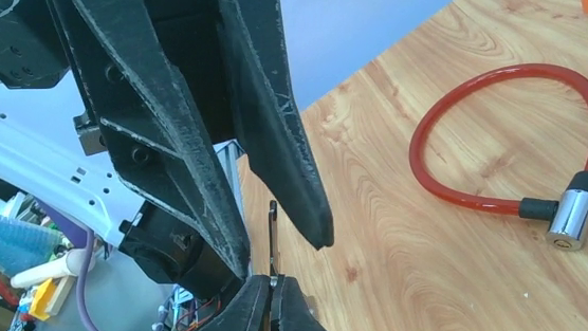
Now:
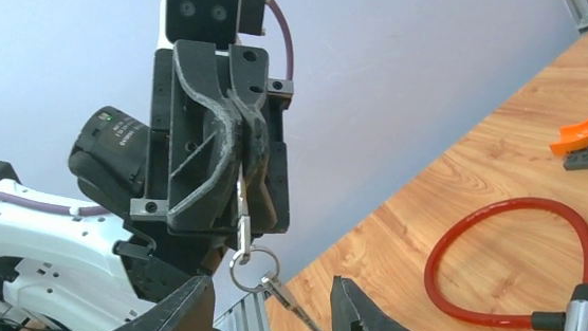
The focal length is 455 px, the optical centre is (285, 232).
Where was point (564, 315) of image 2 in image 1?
[556, 204]
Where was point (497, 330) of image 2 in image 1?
[480, 213]
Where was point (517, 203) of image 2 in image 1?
[528, 70]
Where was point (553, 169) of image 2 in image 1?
[578, 31]
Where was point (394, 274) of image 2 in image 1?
[378, 141]
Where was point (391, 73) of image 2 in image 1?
out of view
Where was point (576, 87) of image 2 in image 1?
out of view
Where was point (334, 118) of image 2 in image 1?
out of view
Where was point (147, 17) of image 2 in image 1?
out of view
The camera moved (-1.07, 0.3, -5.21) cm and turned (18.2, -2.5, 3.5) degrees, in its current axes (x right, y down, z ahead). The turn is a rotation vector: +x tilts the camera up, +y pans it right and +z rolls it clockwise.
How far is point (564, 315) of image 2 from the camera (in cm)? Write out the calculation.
In image 1: (556, 204)
Lens distortion: small
With the camera's turn undone = (556, 204) rotated by (-18.2, 2.5, -3.5) degrees = (594, 334)
Disparity in x = 594 - 564 = 30 px
Pixels from centre = 594 - 285 = 309 px
Depth = (focal length × move right - pixels from centre × move ahead) / disparity = (455 × (-1.07) - 309 × (-5.21)) / 30 = (-486.85 - (-1609.89)) / 30 = 1123.04 / 30 = 37.4 cm
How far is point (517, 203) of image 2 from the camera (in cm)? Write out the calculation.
In image 1: (528, 70)
Lens distortion: small
With the camera's turn undone = (528, 70) rotated by (-18.2, 2.5, -3.5) degrees = (532, 205)
Disparity in x = 532 - 517 = 15 px
Pixels from centre = 532 - 285 = 247 px
Depth = (focal length × move right - pixels from centre × move ahead) / disparity = (455 × (-1.07) - 247 × (-5.21)) / 15 = (-486.85 - (-1286.87)) / 15 = 800.02 / 15 = 53.3 cm
